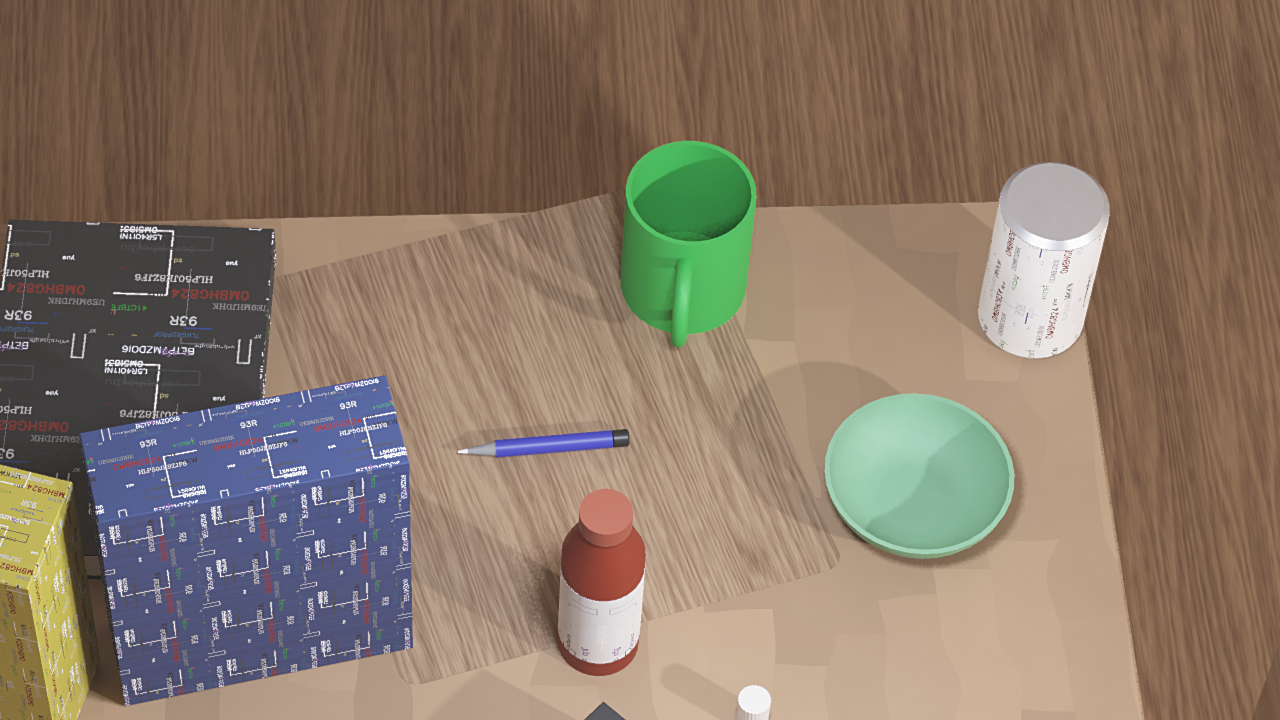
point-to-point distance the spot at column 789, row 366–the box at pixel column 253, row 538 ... 1.4 feet
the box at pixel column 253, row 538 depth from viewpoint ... 6.7 feet
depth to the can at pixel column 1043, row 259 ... 7.3 feet
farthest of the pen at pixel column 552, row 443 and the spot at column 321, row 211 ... the spot at column 321, row 211
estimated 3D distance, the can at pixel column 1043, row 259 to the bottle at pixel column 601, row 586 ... 1.1 feet
